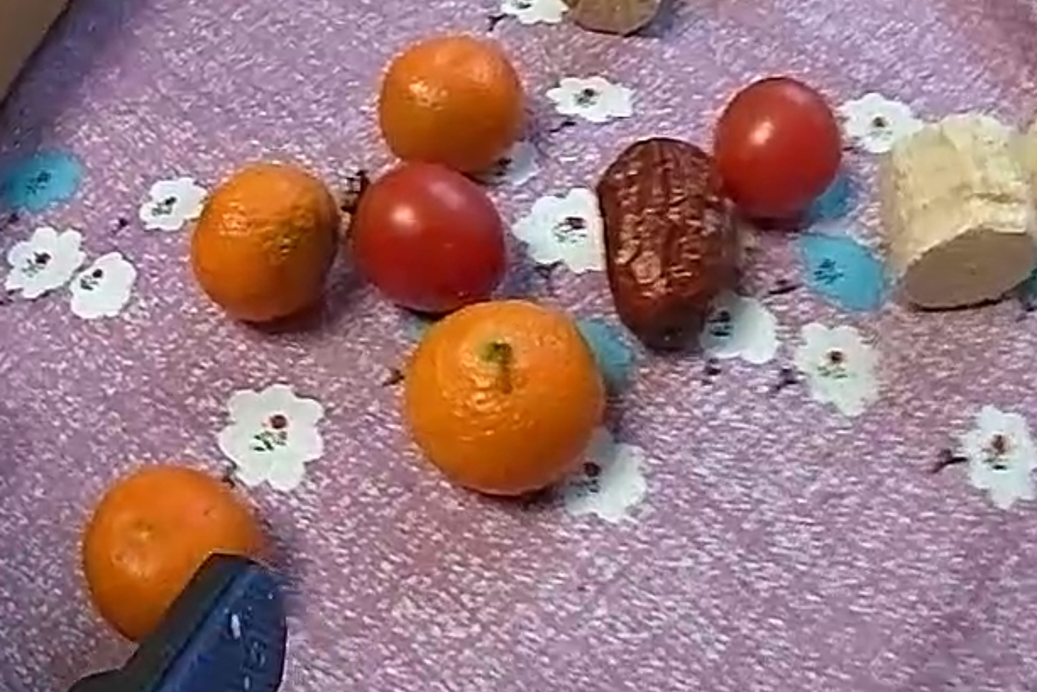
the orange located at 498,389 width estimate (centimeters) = 3.5
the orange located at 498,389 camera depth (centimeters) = 17.6
